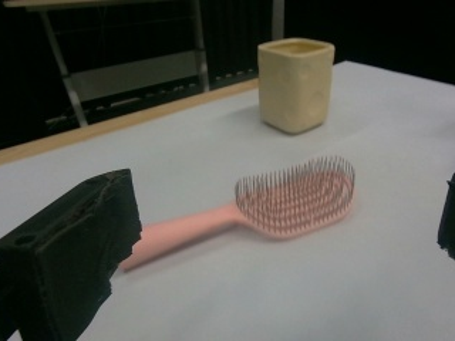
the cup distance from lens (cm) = 37.1
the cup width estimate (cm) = 9.7
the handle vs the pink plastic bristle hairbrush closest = handle
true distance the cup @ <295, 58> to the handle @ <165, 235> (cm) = 25.3
